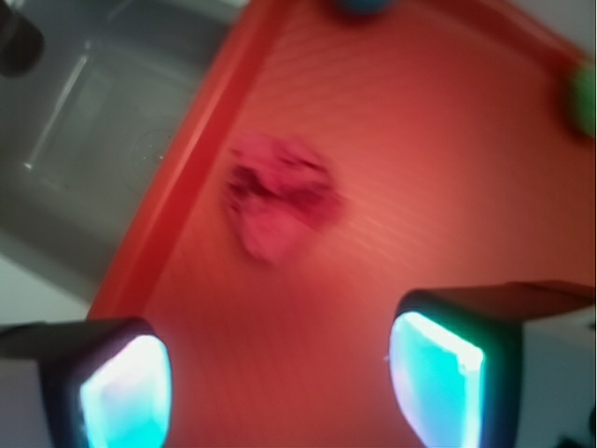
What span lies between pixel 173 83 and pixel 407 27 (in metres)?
0.168

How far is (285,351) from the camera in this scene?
6.29 inches

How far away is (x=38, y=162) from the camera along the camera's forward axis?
22.9 cm

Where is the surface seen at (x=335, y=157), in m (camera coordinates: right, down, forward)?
(0.028, -0.039, 0.168)

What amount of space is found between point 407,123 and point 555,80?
3.96 inches

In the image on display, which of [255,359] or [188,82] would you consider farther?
[188,82]

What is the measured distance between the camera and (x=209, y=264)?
0.541 ft

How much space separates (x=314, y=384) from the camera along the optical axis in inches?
6.21

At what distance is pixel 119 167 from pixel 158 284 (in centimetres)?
11.7

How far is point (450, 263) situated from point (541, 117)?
10.4 cm

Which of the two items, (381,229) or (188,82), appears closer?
(381,229)

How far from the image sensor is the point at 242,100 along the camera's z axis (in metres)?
0.170

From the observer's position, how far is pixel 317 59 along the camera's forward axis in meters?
0.172

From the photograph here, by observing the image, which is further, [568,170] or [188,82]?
[188,82]

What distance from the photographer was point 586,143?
16.3cm

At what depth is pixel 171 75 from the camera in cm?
23.0

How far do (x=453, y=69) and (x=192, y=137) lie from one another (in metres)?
0.152

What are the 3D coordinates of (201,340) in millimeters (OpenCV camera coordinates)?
(-43, 59, 162)

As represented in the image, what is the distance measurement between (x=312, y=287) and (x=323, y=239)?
0.084ft

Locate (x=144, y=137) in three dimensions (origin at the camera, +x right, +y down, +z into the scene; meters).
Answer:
(-0.107, -0.070, 0.232)

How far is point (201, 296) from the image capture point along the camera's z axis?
0.164 metres
